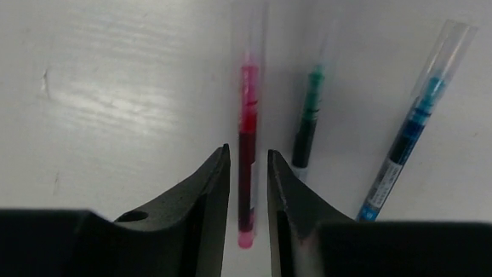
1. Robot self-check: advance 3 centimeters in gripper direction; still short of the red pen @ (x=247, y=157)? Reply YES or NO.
NO
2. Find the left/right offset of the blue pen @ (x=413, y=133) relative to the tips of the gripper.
right 9.0 centimeters
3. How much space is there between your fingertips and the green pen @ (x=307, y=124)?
4.2 centimeters
